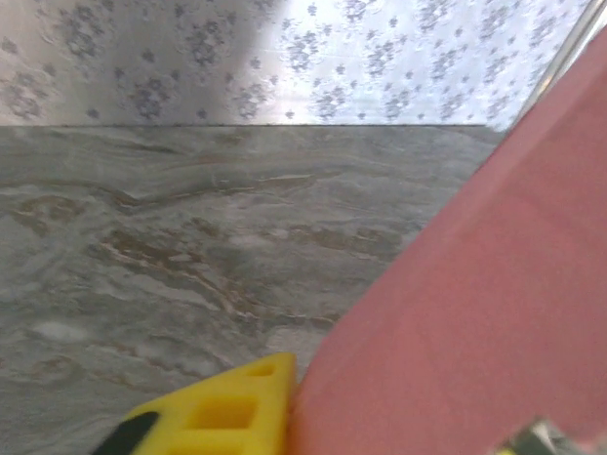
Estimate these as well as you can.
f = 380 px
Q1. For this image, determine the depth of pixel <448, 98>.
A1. Approx. 611 mm.

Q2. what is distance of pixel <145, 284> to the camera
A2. Approx. 291 mm.

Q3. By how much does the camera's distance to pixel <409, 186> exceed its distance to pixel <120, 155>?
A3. Approx. 81 mm.

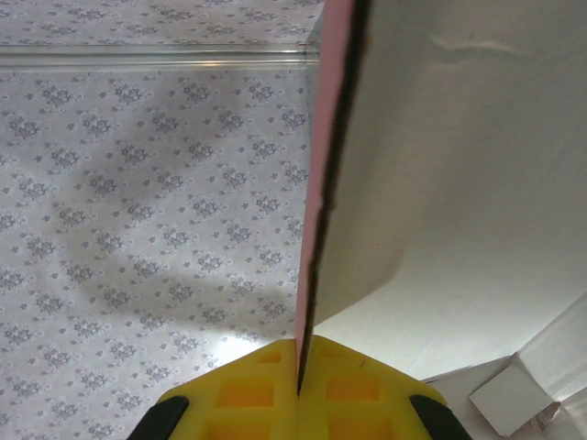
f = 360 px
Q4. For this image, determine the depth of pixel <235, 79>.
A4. Approx. 724 mm.

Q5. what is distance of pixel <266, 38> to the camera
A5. Approx. 669 mm.

